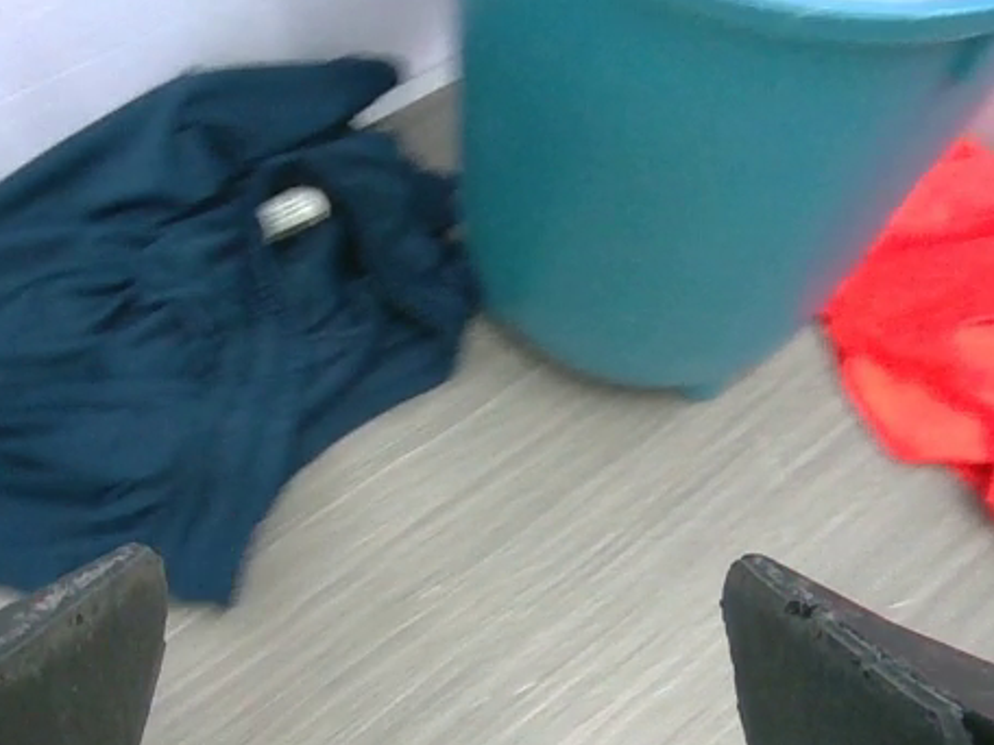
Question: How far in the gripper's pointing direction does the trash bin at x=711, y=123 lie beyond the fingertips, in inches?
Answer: 7.6in.

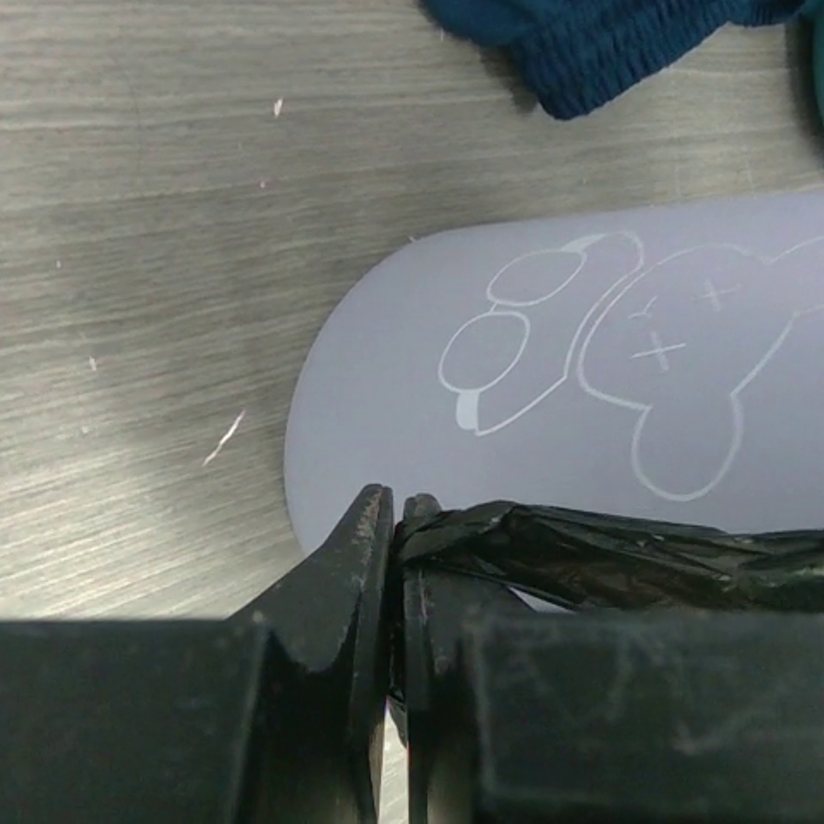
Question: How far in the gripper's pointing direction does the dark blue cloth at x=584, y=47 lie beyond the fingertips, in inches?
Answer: 8.8in.

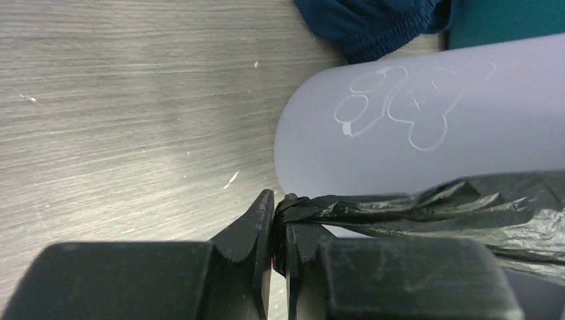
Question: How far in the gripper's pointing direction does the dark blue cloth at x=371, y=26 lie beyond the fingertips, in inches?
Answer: 9.2in.

